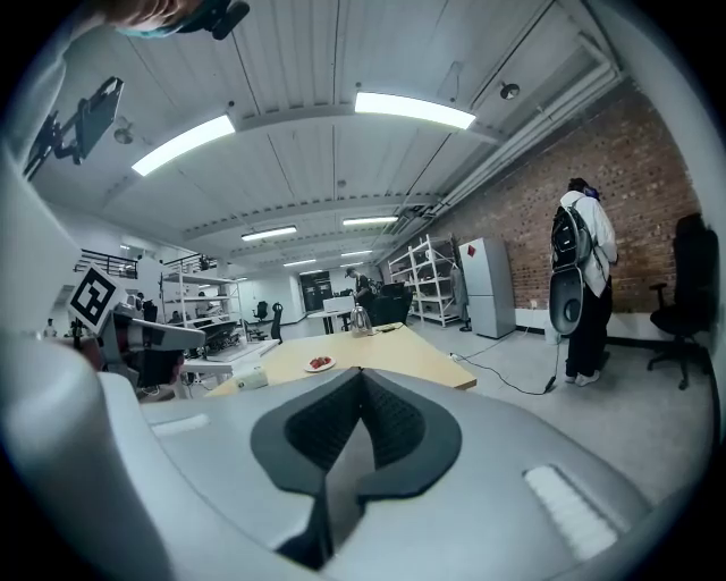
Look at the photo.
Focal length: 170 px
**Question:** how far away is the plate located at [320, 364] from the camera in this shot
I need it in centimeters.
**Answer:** around 73.2 centimeters

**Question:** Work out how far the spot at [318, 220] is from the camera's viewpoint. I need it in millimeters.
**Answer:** around 3788 millimeters

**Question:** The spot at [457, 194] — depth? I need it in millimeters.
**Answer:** around 2658 millimeters

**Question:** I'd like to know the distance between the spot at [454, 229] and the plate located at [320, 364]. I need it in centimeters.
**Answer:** around 374.1 centimeters

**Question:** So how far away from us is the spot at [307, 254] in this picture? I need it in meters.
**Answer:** around 4.974 meters

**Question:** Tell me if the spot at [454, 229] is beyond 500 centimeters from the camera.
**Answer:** no

